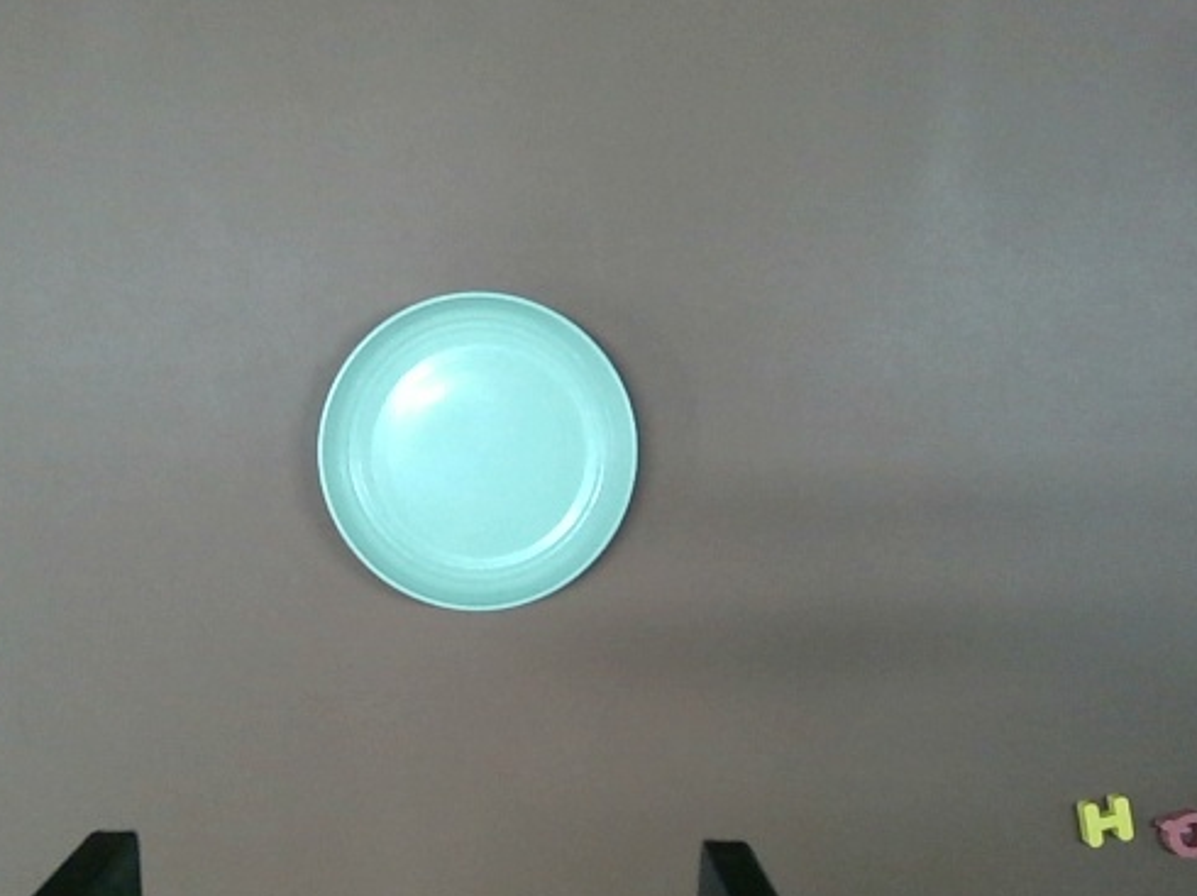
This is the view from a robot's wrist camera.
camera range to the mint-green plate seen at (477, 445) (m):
0.613
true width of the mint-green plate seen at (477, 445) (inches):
7.9
